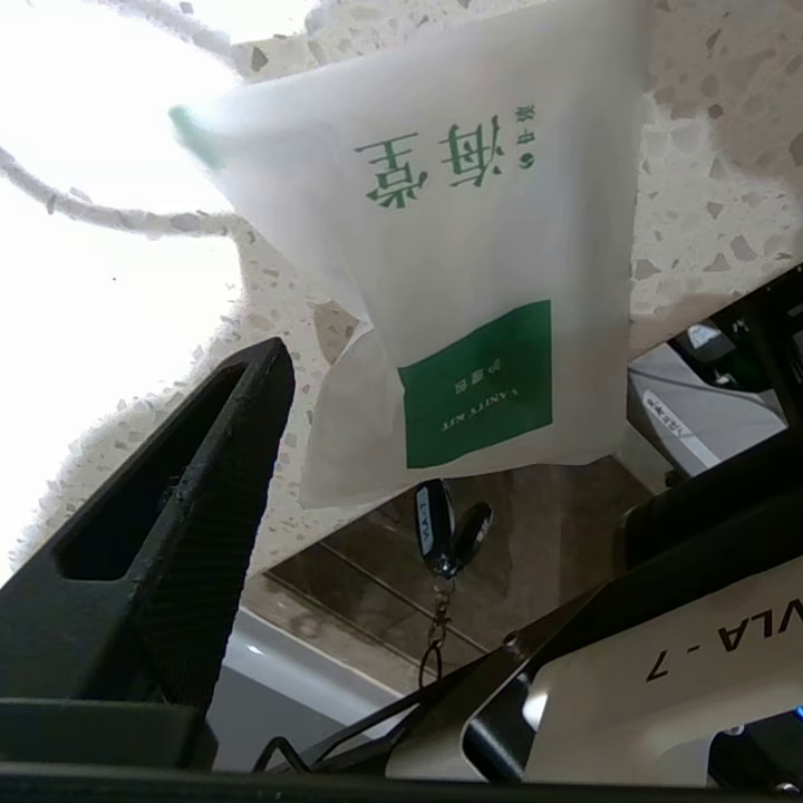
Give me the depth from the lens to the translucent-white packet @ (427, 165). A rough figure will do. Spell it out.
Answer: Ten centimetres.
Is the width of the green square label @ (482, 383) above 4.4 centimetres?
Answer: No.
